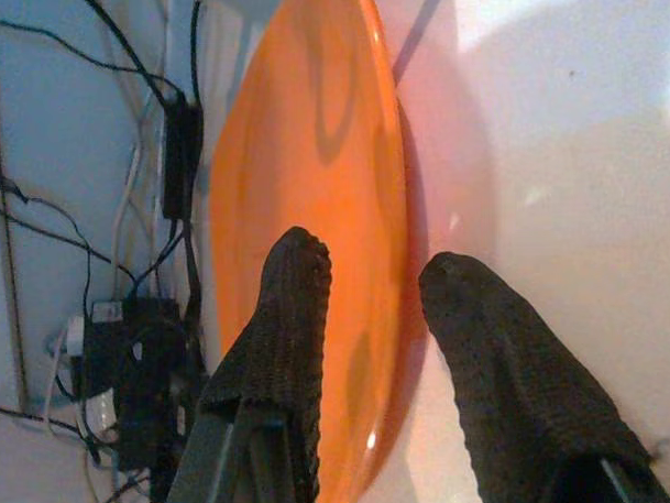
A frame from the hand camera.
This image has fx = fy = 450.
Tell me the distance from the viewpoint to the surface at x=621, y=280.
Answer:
About 3 inches.
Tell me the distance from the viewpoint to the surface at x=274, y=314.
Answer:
About 3 inches.
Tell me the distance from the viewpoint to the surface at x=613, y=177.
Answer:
About 3 inches.
